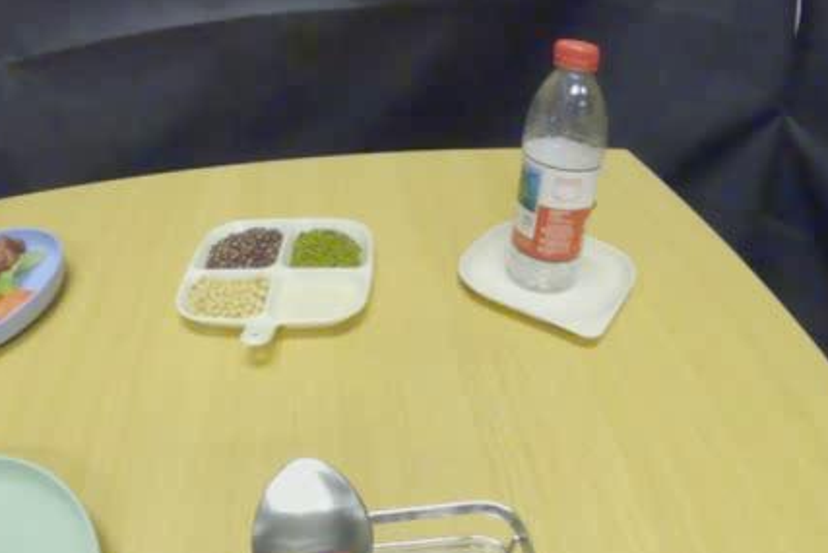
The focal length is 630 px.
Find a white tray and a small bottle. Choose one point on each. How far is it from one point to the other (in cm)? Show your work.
White tray: at (313, 293), depth ~ 49.6 cm
Small bottle: at (563, 119), depth ~ 39.2 cm
Gap in the image plane ~ 22.5 cm
Depth gap = 49.6 - 39.2 = 10.4 cm
Straight-line distance = sqrt(gap in the image plane**2 + depth gap**2) = sqrt(22.5**2 + 10.4**2) = 24.8 cm
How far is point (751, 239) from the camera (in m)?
0.872
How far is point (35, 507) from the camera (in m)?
0.349
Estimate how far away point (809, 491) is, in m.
0.308
